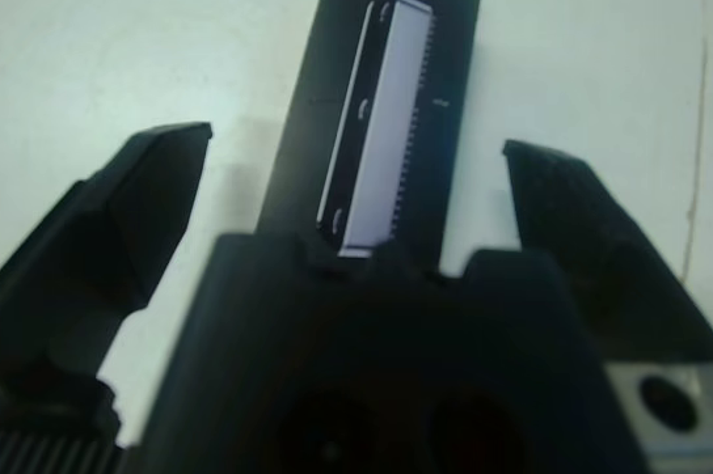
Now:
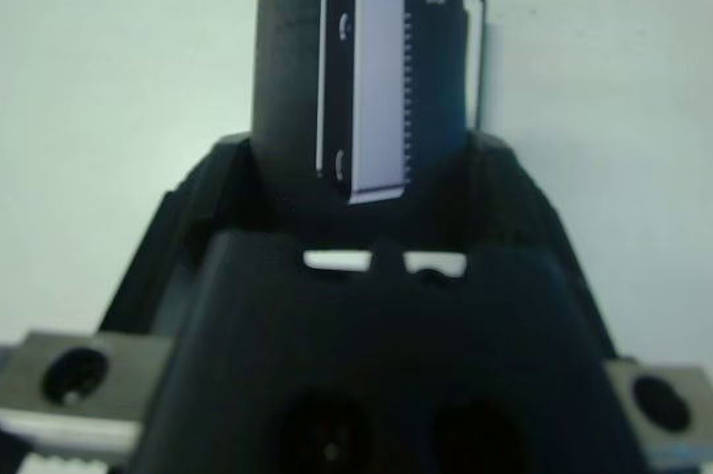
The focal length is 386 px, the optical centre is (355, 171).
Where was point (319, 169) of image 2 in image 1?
moved
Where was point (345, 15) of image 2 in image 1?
moved
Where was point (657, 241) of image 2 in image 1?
[591, 6]
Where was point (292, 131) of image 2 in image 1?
moved
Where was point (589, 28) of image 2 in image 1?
out of view
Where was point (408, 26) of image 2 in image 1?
moved
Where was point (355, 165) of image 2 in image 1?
moved
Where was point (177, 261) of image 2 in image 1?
on the gripper
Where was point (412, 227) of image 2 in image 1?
moved
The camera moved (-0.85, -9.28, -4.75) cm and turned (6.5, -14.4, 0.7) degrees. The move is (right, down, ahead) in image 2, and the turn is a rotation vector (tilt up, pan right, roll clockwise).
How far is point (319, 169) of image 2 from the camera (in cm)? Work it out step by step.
In image 1: it moved, so can't triangulate
Depth ≈ 9.6 cm
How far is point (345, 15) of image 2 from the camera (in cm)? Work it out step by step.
In image 1: it moved, so can't triangulate
Depth ≈ 9.6 cm
